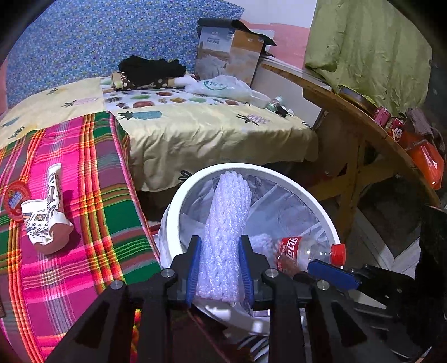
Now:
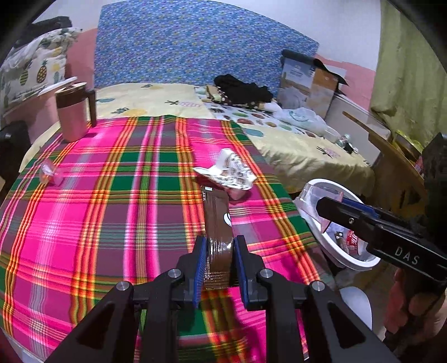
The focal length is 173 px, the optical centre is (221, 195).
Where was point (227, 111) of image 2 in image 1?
[126, 97]
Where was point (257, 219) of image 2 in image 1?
[71, 288]
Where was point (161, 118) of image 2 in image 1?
[24, 138]
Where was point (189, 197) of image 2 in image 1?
[12, 261]
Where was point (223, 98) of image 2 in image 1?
[124, 84]
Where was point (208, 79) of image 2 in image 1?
[115, 66]
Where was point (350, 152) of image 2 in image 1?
[283, 115]
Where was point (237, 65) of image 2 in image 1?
[146, 44]
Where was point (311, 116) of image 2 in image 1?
[232, 83]
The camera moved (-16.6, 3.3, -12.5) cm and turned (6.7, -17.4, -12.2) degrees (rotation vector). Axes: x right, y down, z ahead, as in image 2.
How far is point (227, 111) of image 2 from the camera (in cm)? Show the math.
Match in image 1: (126, 97)
Lens distortion: too large to triangulate
Estimated depth ≈ 86.7 cm
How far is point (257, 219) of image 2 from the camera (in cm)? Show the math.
Match in image 1: (71, 288)
Lens distortion: too large to triangulate
Estimated depth ≈ 24.2 cm
